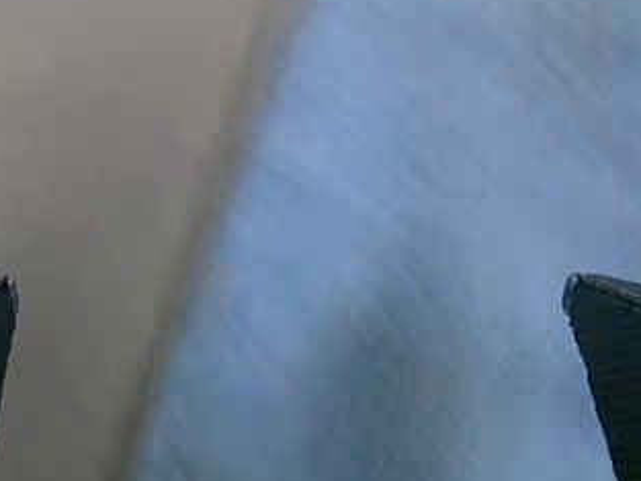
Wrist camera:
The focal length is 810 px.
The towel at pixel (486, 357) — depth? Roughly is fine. About 16 cm.
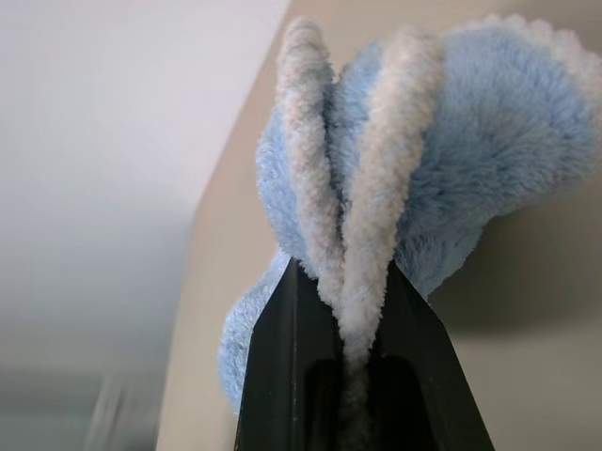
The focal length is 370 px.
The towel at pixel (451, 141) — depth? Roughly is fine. About 8 cm.
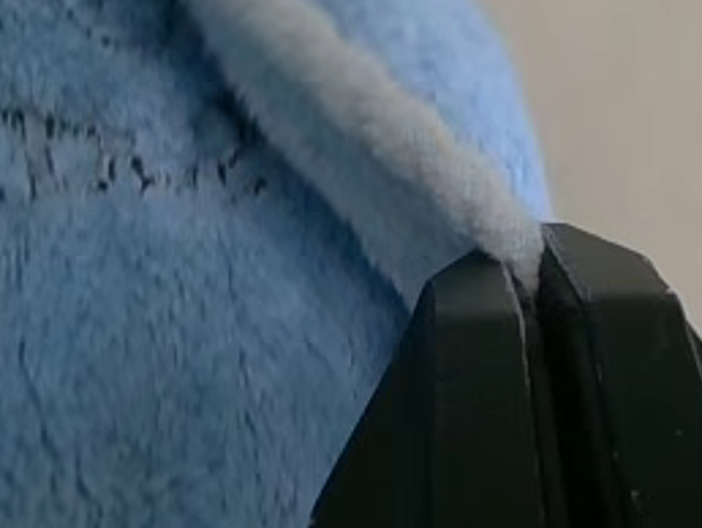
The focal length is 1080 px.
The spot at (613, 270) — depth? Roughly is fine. About 8 cm.
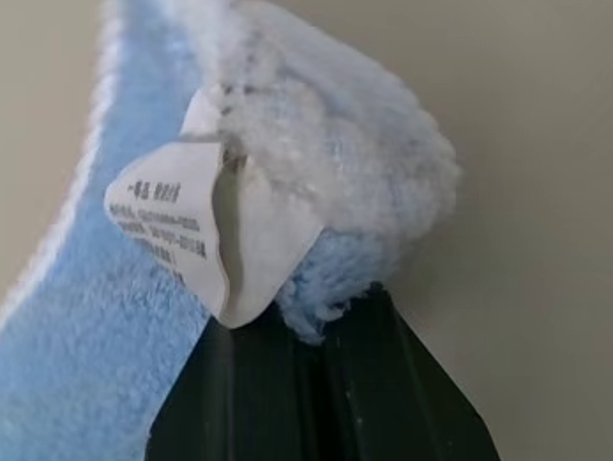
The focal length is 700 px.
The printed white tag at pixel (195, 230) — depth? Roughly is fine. About 7 cm.
